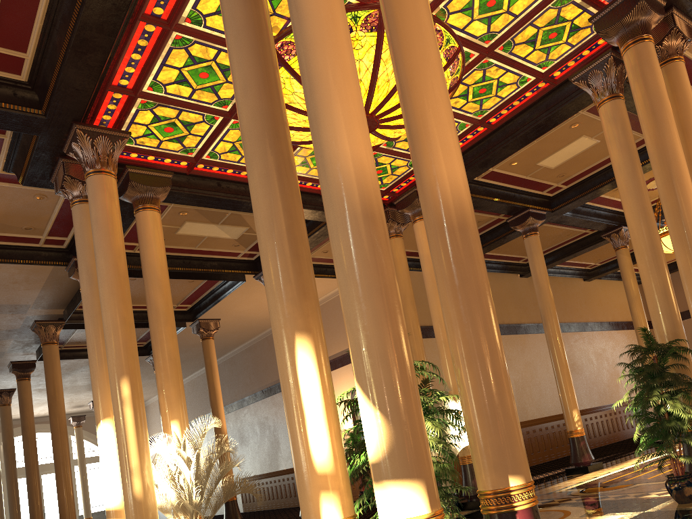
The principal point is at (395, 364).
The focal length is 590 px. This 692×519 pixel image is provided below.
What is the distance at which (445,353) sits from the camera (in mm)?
10596

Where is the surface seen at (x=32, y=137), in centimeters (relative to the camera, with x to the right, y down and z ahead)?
(-456, -284, 737)

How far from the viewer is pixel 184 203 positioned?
9.68m

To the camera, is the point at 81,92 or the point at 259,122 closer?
the point at 259,122

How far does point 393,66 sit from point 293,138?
4484 millimetres

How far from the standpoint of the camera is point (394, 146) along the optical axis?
9.79 metres

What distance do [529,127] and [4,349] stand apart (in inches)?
624

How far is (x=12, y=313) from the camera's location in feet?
46.9

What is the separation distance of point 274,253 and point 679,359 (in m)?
5.71

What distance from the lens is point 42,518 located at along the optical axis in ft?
54.8

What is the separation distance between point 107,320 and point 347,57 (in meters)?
4.88

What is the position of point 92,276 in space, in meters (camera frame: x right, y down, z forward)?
(-3.98, -1.17, 7.78)

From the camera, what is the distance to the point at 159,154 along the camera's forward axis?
8.60 meters

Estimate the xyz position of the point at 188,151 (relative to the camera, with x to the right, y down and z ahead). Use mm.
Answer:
(-3065, -3156, 8727)

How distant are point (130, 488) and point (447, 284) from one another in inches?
190

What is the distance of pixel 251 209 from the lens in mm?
10359

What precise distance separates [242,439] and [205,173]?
15.2 meters

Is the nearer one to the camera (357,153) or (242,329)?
(357,153)

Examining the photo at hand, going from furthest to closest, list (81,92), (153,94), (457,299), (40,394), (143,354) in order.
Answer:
(40,394) > (143,354) > (153,94) > (81,92) > (457,299)

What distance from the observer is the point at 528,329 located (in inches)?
737

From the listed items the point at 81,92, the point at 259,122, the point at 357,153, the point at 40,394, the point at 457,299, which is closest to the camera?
the point at 357,153

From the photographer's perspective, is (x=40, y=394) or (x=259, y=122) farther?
(x=40, y=394)

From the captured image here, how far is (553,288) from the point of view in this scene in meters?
20.2
